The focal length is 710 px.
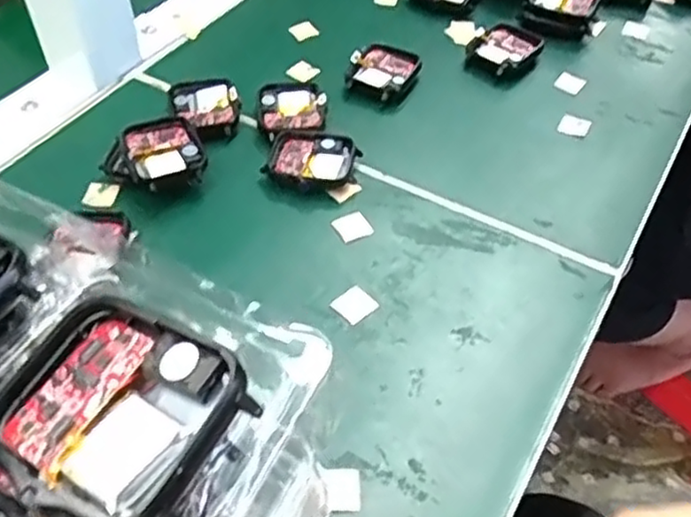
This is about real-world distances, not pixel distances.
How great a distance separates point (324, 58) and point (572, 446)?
83.5cm

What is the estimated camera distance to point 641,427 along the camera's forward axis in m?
1.115

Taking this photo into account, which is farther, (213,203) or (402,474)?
(213,203)

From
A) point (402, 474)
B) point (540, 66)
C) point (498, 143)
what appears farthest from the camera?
point (540, 66)

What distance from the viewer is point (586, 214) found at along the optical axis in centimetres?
35.9

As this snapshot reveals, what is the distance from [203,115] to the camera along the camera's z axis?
1.285 feet

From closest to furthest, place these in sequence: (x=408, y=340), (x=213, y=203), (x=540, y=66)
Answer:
(x=408, y=340) → (x=213, y=203) → (x=540, y=66)

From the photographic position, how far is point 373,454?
0.891 feet

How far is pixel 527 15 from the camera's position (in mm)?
467

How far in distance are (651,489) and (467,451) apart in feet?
2.951

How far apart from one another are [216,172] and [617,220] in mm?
204

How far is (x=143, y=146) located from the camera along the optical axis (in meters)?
0.357

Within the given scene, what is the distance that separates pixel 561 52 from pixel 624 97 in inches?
2.18

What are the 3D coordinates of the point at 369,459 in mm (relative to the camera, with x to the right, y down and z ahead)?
(9, 76, 271)

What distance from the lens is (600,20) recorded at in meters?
0.468

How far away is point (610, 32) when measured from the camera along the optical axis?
46.6 cm

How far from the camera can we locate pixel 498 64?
429 millimetres

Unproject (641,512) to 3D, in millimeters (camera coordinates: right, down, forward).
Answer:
(88, 75, 211)

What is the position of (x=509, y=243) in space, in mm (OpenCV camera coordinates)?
(79, -7, 343)

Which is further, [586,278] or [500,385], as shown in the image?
[586,278]

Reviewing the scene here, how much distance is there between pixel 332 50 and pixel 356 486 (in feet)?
0.930

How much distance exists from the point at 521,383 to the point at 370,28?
0.902 feet

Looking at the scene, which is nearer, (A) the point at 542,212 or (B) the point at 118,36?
(A) the point at 542,212
